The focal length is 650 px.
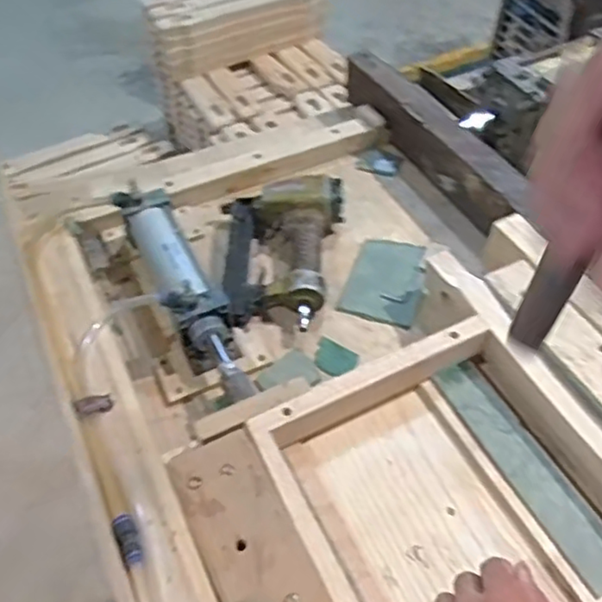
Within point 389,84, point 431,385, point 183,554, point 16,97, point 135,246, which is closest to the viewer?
point 183,554

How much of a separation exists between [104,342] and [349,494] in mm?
282

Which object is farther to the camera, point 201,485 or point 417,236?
point 417,236

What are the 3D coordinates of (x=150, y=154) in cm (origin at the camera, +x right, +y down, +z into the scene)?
(-42.2, -40.9, 180.8)

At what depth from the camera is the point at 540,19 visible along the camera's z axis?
6.446 feet

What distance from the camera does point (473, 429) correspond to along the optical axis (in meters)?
0.64

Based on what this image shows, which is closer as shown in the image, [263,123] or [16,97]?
[263,123]

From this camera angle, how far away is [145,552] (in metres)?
0.50

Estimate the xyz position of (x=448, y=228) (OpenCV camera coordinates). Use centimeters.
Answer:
(19.8, -9.8, 86.5)

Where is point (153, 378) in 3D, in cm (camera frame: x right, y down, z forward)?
(-16.4, 8.5, 71.4)

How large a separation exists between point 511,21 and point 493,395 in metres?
1.79

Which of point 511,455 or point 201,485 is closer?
point 201,485

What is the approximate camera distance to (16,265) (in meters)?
0.63

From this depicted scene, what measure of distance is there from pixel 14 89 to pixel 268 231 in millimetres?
2044

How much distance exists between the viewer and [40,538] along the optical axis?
17.37 inches

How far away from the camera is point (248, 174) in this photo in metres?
0.89

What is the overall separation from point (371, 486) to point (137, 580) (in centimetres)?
23.1

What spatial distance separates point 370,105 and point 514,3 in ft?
4.50

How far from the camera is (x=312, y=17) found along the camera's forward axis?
1819mm

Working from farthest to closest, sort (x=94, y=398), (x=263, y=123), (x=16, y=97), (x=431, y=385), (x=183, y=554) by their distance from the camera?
(x=16, y=97)
(x=263, y=123)
(x=431, y=385)
(x=94, y=398)
(x=183, y=554)

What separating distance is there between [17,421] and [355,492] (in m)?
0.30

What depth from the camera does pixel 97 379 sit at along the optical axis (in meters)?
0.62

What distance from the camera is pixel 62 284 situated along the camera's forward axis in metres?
0.69
